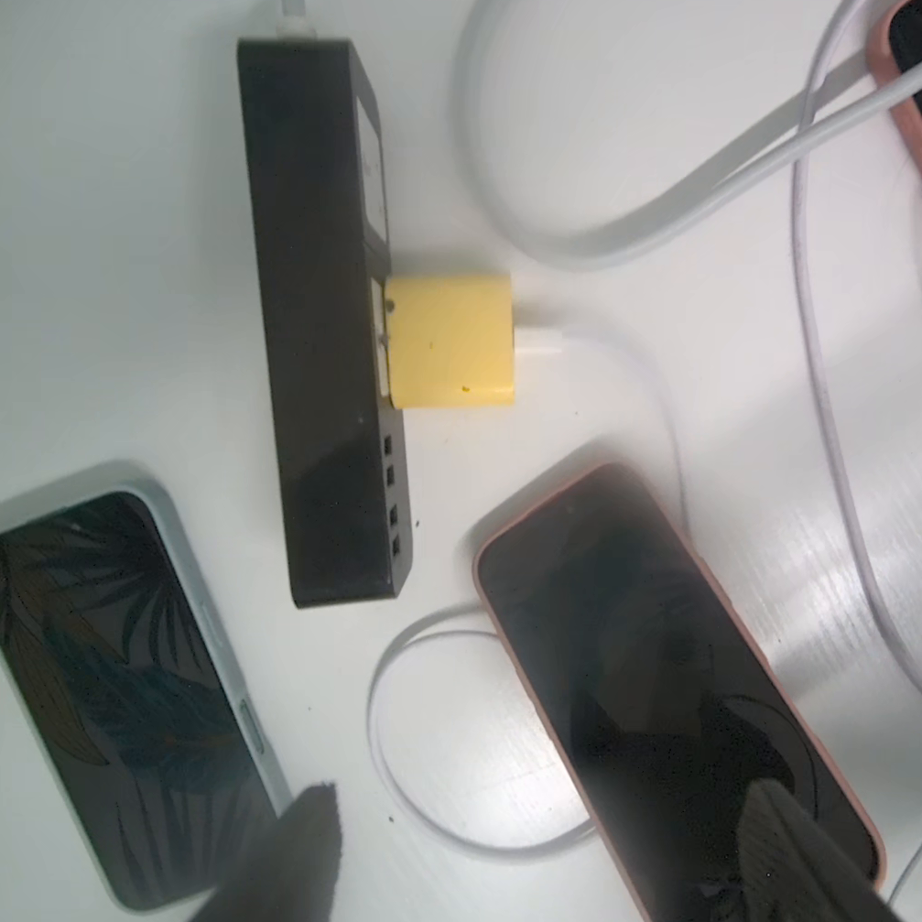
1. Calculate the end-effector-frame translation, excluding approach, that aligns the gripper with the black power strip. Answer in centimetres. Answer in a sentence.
Correction is 6.4 cm to the left and 4.0 cm up.
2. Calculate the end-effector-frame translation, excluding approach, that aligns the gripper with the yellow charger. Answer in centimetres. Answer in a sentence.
Correction is 2.9 cm to the left and 2.9 cm up.
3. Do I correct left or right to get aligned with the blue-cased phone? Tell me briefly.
Going by the photo, left.
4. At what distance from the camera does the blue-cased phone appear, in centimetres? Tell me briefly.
Depth: 22.5 cm.
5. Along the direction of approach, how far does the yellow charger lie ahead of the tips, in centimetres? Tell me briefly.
Approx. 13.3 cm.
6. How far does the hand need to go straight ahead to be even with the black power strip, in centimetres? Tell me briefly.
11.3 cm more.
